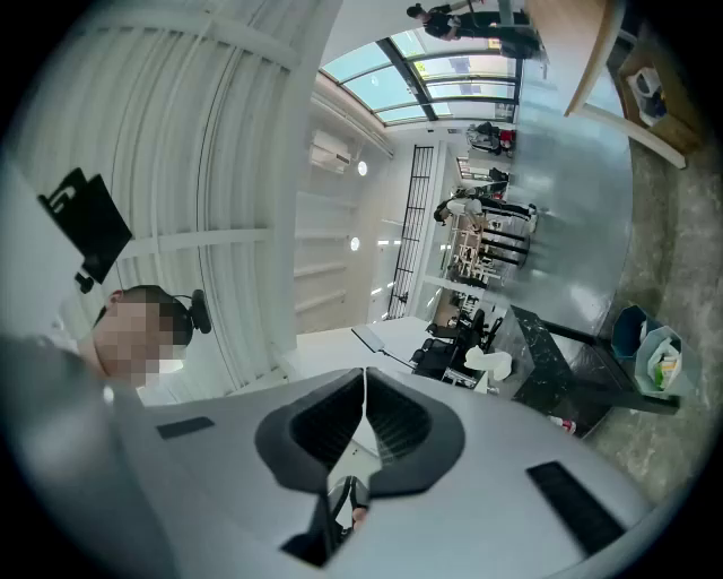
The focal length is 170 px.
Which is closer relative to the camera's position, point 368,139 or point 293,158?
point 293,158

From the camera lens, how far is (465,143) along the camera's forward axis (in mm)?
4285

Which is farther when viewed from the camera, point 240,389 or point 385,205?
point 385,205

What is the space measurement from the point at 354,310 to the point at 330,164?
5.75m

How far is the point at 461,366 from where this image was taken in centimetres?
193.9

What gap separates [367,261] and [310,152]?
15.336 ft

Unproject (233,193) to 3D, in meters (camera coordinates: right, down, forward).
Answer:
(-1.218, -0.867, 1.265)

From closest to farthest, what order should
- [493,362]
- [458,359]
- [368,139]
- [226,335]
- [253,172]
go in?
[493,362] → [253,172] → [226,335] → [458,359] → [368,139]

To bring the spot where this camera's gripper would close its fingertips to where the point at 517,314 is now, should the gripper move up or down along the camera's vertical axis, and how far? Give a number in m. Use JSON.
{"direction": "down", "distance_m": 0.076}

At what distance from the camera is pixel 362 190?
253.50 inches

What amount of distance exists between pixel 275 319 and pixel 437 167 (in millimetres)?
6818

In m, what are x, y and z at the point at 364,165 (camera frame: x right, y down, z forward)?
(0.048, -4.537, 5.667)

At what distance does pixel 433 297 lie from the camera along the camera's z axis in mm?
7197

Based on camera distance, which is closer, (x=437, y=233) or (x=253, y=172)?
(x=253, y=172)

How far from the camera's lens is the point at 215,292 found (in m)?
1.40

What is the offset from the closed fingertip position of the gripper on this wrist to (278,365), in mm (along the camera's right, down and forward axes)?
(-1295, 1173, 2237)

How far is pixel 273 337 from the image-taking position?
81.45 inches

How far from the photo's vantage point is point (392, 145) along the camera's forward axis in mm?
5806

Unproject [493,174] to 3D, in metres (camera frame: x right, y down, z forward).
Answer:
(4.763, -4.087, 4.710)

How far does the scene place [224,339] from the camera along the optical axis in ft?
5.20

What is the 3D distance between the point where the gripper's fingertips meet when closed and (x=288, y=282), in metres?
1.95

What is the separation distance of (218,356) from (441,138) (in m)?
7.96

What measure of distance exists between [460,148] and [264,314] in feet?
24.95

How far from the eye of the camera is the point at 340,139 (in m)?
4.71

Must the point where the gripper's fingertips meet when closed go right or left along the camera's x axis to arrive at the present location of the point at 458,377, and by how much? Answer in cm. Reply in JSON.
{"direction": "right", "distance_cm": 60.1}

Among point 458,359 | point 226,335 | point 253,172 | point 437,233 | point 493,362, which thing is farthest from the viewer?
point 437,233

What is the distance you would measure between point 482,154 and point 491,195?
409.8 centimetres
